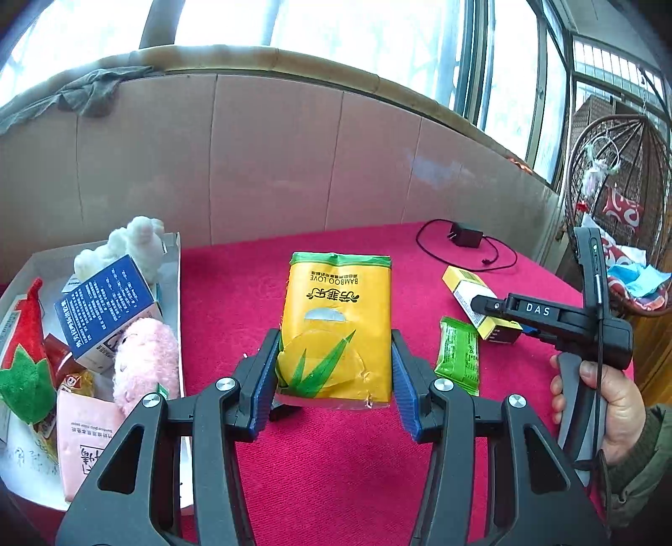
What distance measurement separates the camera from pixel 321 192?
0.41m

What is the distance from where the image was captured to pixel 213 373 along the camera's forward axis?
0.588 ft

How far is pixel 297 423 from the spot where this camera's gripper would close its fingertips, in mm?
78

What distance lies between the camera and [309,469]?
0.13 metres

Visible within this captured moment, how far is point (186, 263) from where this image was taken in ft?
1.00

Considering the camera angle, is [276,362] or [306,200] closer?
[276,362]

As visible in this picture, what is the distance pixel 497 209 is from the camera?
2.717ft

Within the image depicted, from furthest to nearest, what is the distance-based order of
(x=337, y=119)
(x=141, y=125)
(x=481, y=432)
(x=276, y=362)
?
(x=337, y=119), (x=141, y=125), (x=276, y=362), (x=481, y=432)

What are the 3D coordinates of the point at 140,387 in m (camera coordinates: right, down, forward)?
(-0.109, 0.063, 0.107)

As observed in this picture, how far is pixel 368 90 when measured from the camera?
398 mm

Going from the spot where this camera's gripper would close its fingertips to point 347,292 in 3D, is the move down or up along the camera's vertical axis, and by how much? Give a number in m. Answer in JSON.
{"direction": "up", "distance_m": 0.027}

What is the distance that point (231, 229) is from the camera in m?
0.36

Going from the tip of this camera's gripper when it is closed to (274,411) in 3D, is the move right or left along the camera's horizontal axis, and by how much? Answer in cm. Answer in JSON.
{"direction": "left", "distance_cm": 3.8}

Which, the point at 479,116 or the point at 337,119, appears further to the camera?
the point at 479,116

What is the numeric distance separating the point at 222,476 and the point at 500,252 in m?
0.64

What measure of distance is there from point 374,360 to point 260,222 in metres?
0.33

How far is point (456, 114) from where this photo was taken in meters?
0.54

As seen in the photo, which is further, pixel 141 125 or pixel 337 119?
pixel 337 119

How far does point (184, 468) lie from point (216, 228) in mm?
317

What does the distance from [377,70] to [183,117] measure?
22.73 inches

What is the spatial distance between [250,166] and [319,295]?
0.29m

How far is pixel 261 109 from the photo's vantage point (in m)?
0.29

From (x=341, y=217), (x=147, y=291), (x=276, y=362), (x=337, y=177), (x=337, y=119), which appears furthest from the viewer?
(x=341, y=217)

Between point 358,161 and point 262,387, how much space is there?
0.42 meters

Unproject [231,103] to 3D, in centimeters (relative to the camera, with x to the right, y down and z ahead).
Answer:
(-13.5, -22.7, 26.9)

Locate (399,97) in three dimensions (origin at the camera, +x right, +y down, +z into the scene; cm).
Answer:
(14.0, -37.4, 43.8)

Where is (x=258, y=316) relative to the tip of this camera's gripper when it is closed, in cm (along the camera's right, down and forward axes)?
(-7.4, 0.5, 11.6)
